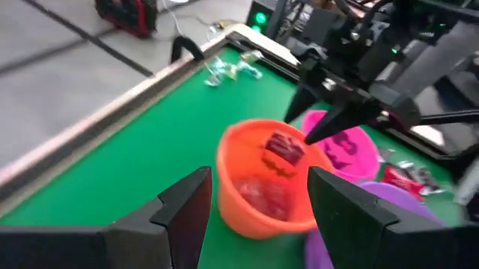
How much more forward travel do the fingers need to be level with the orange bucket near (265,154)? Report lengths in centimeters. Just the number.
28.2
If I'm the end effector, what's the offset to the red candy wrapper near (265,193) from my fingertips? Report lengths in centimeters.
3.0 to the right / 17.8 down / 26.0 forward
If we only count the gripper's forward direction, how far is the pink bucket near (349,149) from the fingertips? Report lengths in centimeters. Just the number.
35.1
lateral delta fingertips to the orange bucket near (265,154)
Report lengths in centimeters.
3.0 to the right
